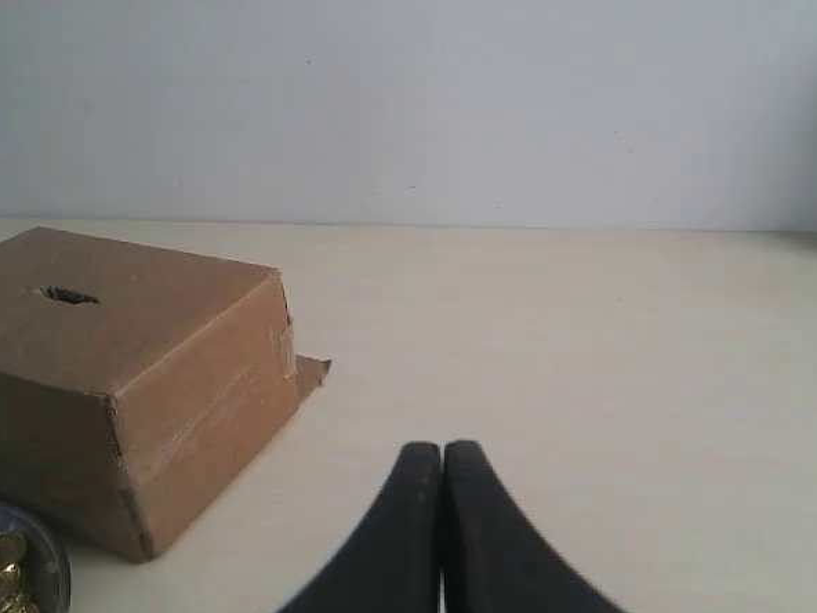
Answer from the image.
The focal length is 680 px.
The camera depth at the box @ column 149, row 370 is 30.7 cm.
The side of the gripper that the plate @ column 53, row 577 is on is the left.
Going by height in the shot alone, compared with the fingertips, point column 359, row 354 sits higher.
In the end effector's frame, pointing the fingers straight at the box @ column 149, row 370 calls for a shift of 12.8 cm to the left and 6.2 cm down.
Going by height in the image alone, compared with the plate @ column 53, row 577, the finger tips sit higher.
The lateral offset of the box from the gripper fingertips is 12.8 cm to the left.
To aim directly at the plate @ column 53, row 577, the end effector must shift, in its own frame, down.
